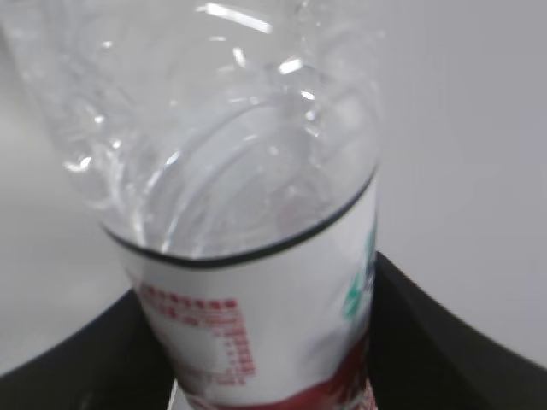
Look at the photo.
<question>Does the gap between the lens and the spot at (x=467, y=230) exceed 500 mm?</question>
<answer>no</answer>
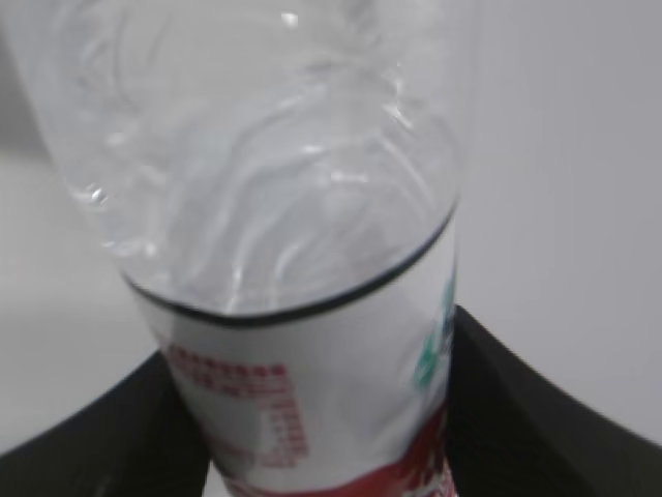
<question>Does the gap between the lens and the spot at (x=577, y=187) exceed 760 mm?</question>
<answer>no</answer>
